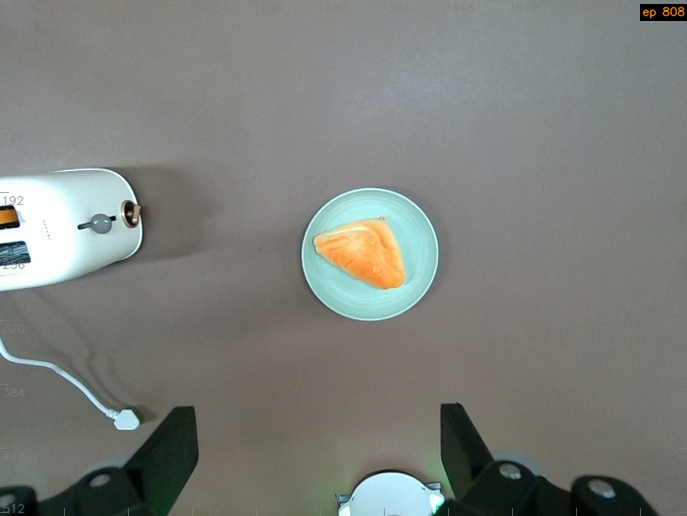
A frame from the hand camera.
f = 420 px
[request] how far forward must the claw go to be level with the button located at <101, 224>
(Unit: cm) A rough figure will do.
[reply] 34 cm
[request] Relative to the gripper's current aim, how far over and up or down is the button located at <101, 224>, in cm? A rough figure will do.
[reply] Left by 29 cm; up by 5 cm
